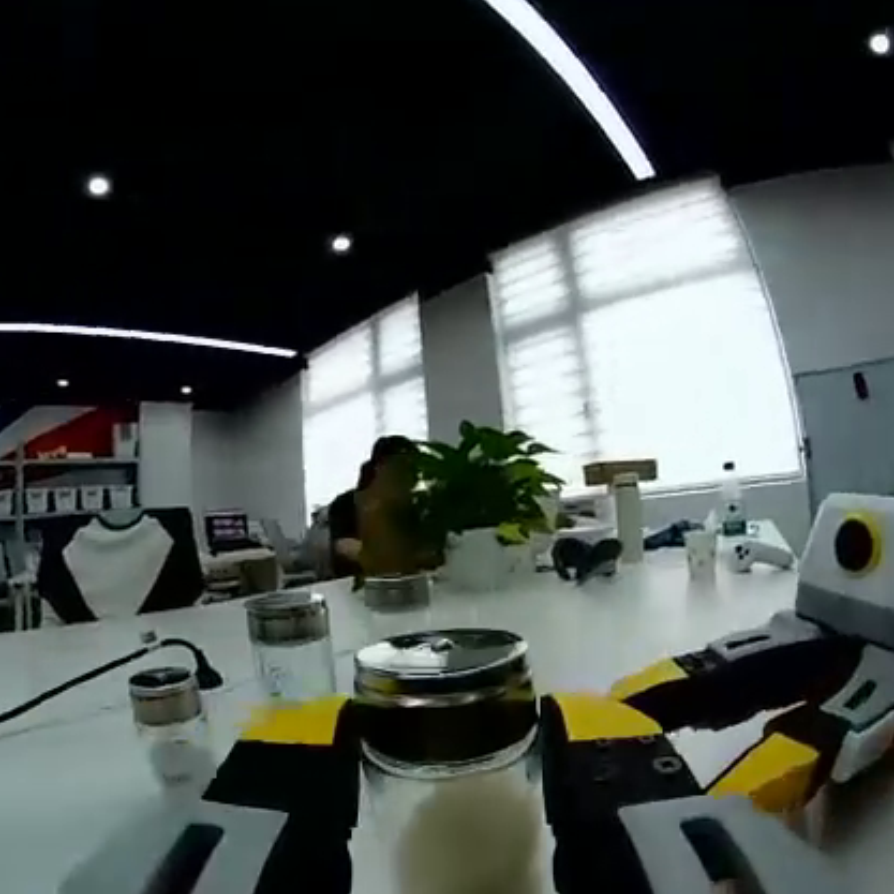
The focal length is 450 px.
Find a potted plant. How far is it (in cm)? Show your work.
Position in the image: (485, 487)
Opposite edges: (415, 494), (550, 520)
Size in pixels = sqrt((550 - 415)^2 + (520 - 494)^2) = 137 px
True size: about 31.7 cm
Depth = focal length * true size / size in pixels = 450 * 31.7 / 137 = 104.1 cm
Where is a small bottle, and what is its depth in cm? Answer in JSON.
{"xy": [732, 498], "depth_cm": 98.4}
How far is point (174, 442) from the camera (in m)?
4.419
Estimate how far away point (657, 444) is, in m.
2.264
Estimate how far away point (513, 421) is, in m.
2.824
